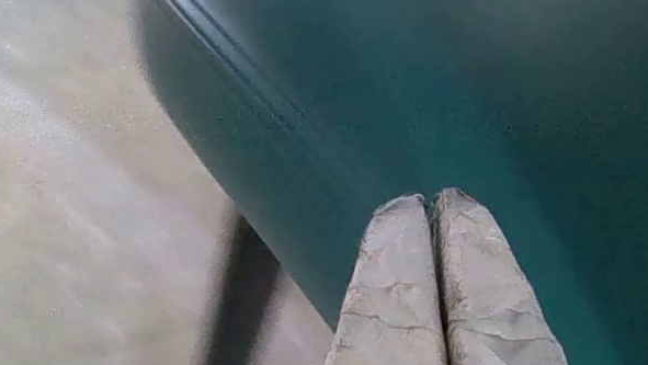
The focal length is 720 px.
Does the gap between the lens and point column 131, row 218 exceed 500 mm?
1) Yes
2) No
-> 1) Yes
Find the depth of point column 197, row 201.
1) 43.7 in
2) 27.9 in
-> 1) 43.7 in
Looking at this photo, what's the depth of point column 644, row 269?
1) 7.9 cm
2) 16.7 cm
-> 2) 16.7 cm
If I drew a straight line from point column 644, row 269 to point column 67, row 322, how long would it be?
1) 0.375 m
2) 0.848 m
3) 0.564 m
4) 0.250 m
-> 2) 0.848 m
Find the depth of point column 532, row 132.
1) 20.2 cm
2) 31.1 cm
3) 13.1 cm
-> 1) 20.2 cm
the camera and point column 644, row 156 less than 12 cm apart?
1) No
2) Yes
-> 1) No
